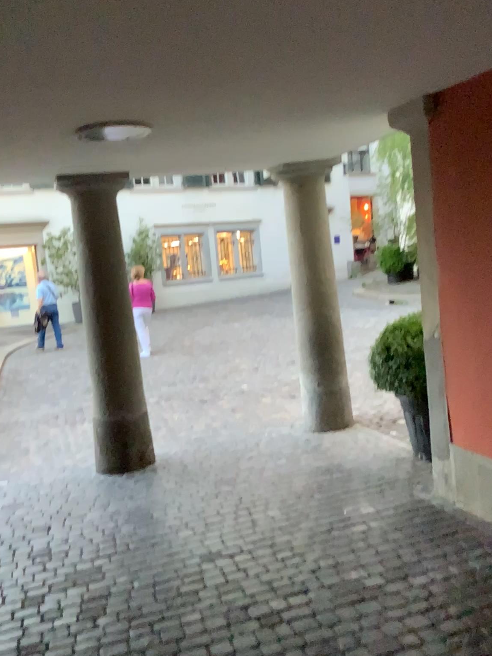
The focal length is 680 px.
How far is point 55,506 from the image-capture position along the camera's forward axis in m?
4.41

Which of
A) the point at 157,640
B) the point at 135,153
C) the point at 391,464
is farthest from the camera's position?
the point at 391,464

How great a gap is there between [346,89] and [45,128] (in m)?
1.41

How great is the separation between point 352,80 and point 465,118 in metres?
0.66

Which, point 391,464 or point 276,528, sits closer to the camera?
point 276,528

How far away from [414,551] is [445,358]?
3.46 ft

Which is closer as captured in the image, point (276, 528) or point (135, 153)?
point (276, 528)

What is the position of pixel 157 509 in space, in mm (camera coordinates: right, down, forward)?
(-542, 1115, 4176)

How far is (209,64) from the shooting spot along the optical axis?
2418 millimetres

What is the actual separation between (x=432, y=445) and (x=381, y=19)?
2.48m

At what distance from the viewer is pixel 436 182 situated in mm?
3431

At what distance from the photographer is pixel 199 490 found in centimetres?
447

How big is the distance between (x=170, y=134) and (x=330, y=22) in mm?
1719

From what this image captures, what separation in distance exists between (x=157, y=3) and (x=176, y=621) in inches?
89.1

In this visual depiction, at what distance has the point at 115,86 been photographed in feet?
8.55

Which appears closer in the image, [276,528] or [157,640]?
[157,640]

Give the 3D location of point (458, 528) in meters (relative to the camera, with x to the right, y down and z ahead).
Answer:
(1.06, 1.00, 3.37)

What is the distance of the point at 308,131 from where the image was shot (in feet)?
13.3

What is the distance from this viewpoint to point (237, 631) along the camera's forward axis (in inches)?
104

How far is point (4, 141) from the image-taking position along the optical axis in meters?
3.46

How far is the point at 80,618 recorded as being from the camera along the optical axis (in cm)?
286

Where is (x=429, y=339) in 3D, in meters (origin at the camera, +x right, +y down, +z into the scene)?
(1.03, 0.07, 3.80)

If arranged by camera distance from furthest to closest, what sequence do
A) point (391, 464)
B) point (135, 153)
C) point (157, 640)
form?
point (391, 464) > point (135, 153) > point (157, 640)
